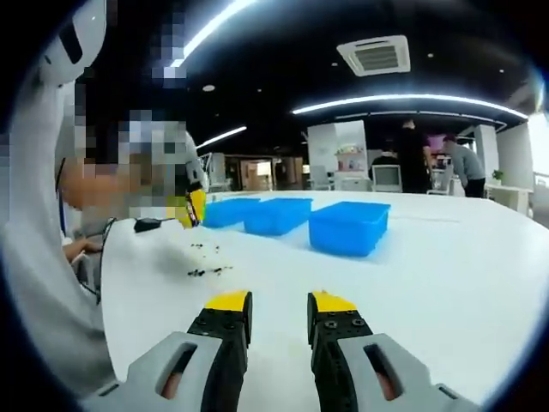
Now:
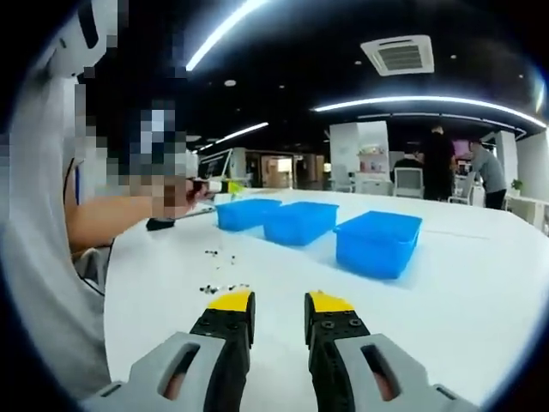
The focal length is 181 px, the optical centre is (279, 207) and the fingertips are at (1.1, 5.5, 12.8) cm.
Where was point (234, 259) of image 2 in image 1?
[218, 249]
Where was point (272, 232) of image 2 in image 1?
[252, 226]
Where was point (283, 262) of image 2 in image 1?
[263, 249]
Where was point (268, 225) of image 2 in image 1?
[249, 220]
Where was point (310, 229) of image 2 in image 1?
[287, 221]
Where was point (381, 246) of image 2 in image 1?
[352, 230]
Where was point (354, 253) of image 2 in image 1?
[327, 237]
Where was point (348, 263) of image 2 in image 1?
[321, 245]
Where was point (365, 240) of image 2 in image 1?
[337, 226]
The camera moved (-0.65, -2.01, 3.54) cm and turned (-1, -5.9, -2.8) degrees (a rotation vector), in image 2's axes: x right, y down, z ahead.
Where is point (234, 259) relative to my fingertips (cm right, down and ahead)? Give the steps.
In image 1: (218, 249)
Lens distortion: small
Without the rotation = (218, 249) rotated by (1, 5.9, 2.8) degrees = (236, 242)
Shift in y = 242 - 259 = -17 px
Pixels from centre = 242 - 207 = 35 px
Depth = (focal length * move down - pixels from centre * move ahead) / shift = (181 * (-2.01) - 35 * 3.54) / (-17) = (-363.81 - 123.9) / (-17) = -487.71 / (-17) = 28.7 cm
Right of the camera ~ -7.5 cm
Down from the camera ~ 8.7 cm
Offset = (right, down, depth) - fingertips = (-7.5, 8.7, 28.7) - (1.1, 5.5, 12.8) = (-8.6, 3.2, 15.9) cm
Between the fingers? no
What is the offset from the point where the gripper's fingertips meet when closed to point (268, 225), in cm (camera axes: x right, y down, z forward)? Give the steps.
In image 1: (249, 220)
Lens distortion: small
Without the rotation = (249, 220) rotated by (1, 5.9, 2.8) degrees = (267, 216)
Shift in y = 216 - 225 = -9 px, too small to triangulate
Depth ~ 37.8 cm
Right of the camera = (x - centre x) * depth / focal length = (268 - 279) * 37.8 / 181 = -2.3 cm
Down from the camera = (y - centre y) * depth / focal length = (225 - 207) * 37.8 / 181 = 3.8 cm
Offset = (right, down, depth) - fingertips = (-2.3, 3.8, 37.8) - (1.1, 5.5, 12.8) = (-3.4, -1.7, 25.0) cm
Between the fingers? no
